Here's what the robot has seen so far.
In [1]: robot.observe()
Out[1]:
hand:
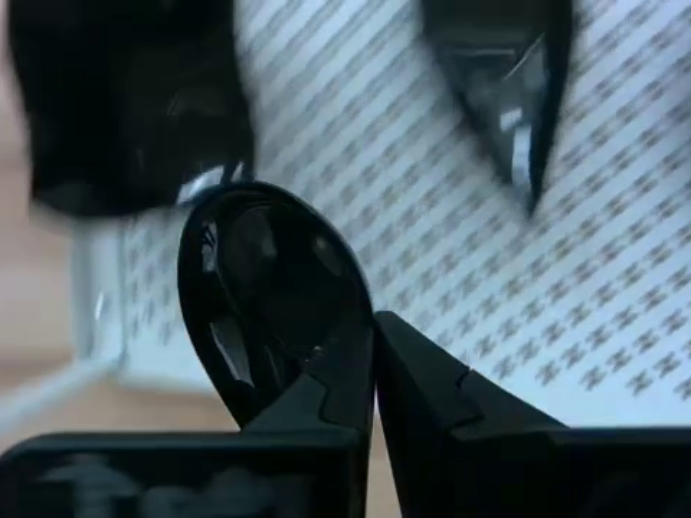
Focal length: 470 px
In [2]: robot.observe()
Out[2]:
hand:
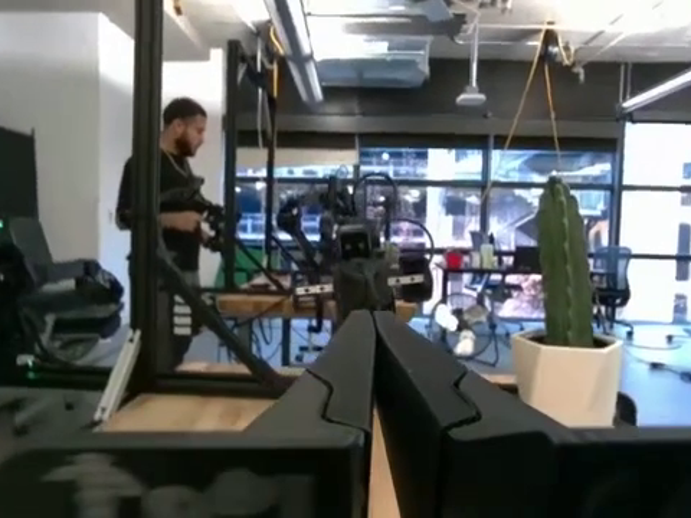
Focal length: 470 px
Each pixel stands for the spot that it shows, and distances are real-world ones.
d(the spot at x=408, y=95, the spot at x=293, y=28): 178.0 cm
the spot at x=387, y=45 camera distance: 401.1 cm
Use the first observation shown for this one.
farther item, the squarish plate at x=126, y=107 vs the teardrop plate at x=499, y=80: the squarish plate
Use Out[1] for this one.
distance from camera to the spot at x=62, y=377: 22.6 cm
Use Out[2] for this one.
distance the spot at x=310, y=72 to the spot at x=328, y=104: 93.9 cm
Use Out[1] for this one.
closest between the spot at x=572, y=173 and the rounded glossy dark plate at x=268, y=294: the rounded glossy dark plate at x=268, y=294
